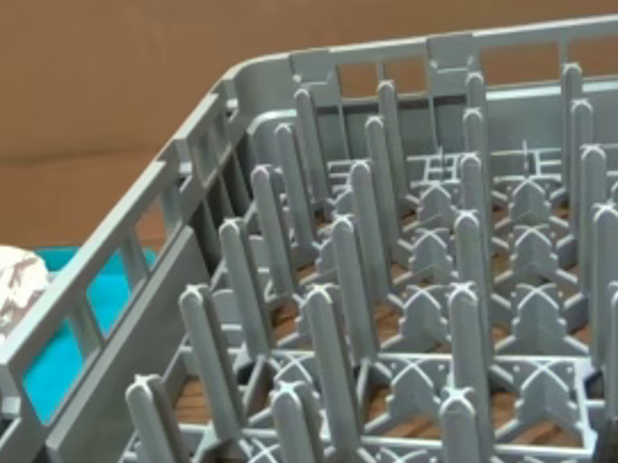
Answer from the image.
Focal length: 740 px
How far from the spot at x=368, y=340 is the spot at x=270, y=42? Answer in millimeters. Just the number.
323

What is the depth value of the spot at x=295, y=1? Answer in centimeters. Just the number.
57.9

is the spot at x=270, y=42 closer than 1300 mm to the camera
Yes

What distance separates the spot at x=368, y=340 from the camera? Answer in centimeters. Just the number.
36.0

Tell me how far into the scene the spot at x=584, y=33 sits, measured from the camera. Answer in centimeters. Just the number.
45.1

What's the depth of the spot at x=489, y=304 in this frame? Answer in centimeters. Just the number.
36.5

